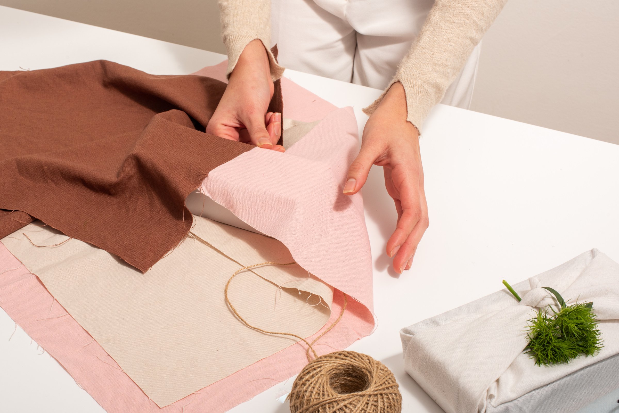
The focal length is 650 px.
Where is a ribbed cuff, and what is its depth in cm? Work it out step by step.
Pixel: (413, 102)
Edges: (378, 97), (433, 106)
Span in the image = sqrt((433 - 378)**2 + (106 - 97)**2) = 56 px
Actual span ~ 6.8 cm
Depth = focal length * actual span / span in the image = 650 * 6.8 / 56 = 78.9 cm
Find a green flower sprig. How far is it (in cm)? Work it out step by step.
Pixel: (561, 331)
Edges: (527, 326), (600, 340)
Span in the image = sqrt((600 - 527)**2 + (340 - 326)**2) = 74 px
Actual span ~ 6.0 cm
Depth = focal length * actual span / span in the image = 650 * 6.0 / 74 = 52.7 cm
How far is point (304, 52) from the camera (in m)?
1.059
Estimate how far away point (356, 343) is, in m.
0.604
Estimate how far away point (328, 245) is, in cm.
64.0
